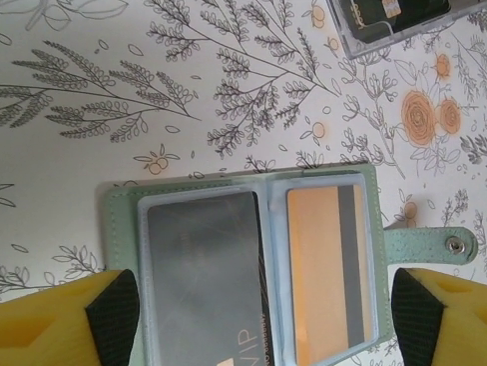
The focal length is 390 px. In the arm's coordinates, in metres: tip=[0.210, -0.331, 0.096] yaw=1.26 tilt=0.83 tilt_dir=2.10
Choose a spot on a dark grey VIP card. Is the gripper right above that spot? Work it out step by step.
Dark grey VIP card: at (206, 244)
Spot straight below the gripper: (156, 253)
Offset right in the image ~ 0.022 m
Offset up in the image ~ 0.002 m
Image right, in the arm's axes = (cos(yaw), sin(yaw)) = (cos(1.26), sin(1.26)) = (0.306, 0.952)
Image up, in the arm's axes = (-sin(yaw), cos(yaw)) = (-0.952, 0.306)
Move = offset right * image right + offset up * image up = 0.022 * (0.306, 0.952) + 0.002 * (-0.952, 0.306) = (0.005, 0.022) m
New position = tip + move = (0.210, -0.331) + (0.005, 0.022) = (0.215, -0.309) m
Distance to move = sqrt(0.005**2 + 0.022**2) = 0.023 m
Lined up (within 0.02 m)? 0.023 >= 0.02, so no
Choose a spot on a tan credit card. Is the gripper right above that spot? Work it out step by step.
Tan credit card: at (327, 219)
Spot straight below the gripper: (156, 253)
Offset right in the image ~ 0.093 m
Offset up in the image ~ 0.009 m
Image right, in the arm's axes = (cos(yaw), sin(yaw)) = (cos(1.26), sin(1.26)) = (0.306, 0.952)
Image up, in the arm's axes = (-sin(yaw), cos(yaw)) = (-0.952, 0.306)
Move = offset right * image right + offset up * image up = 0.093 * (0.306, 0.952) + 0.009 * (-0.952, 0.306) = (0.020, 0.091) m
New position = tip + move = (0.210, -0.331) + (0.020, 0.091) = (0.230, -0.240) m
Distance to move = sqrt(0.020**2 + 0.091**2) = 0.093 m
Lined up (within 0.02 m)? 0.093 >= 0.02, so no
